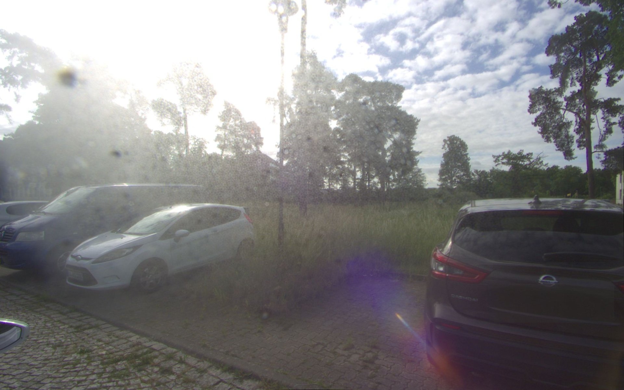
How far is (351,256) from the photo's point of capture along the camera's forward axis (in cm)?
712

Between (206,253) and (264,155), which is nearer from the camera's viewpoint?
(206,253)

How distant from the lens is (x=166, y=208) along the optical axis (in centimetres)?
681

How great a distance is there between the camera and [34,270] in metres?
7.09

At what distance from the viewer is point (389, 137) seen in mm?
48050

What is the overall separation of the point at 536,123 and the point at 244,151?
170 feet

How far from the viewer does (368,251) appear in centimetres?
780

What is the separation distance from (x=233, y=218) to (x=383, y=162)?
42864mm

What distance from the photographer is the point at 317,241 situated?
613 centimetres

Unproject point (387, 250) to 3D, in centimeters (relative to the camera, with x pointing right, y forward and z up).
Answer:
(184, 782, -117)

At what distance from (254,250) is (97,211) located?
3.84m

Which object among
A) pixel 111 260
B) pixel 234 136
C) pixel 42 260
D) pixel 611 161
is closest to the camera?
pixel 111 260

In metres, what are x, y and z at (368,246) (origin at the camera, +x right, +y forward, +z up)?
(1.34, 7.65, -1.04)

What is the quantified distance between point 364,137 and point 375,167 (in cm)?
1463

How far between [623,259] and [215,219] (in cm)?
757

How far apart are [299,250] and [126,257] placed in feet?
9.87

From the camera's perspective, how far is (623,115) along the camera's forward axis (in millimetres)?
32595

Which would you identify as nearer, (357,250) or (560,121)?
(357,250)

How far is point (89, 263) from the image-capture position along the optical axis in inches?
202

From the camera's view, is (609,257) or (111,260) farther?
(111,260)

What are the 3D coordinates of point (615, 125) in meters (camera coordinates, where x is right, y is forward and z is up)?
(32.70, 34.41, 7.77)

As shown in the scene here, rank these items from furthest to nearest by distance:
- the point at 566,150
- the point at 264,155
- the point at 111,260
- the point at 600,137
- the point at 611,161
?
the point at 264,155, the point at 566,150, the point at 600,137, the point at 611,161, the point at 111,260

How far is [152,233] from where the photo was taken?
5750 millimetres
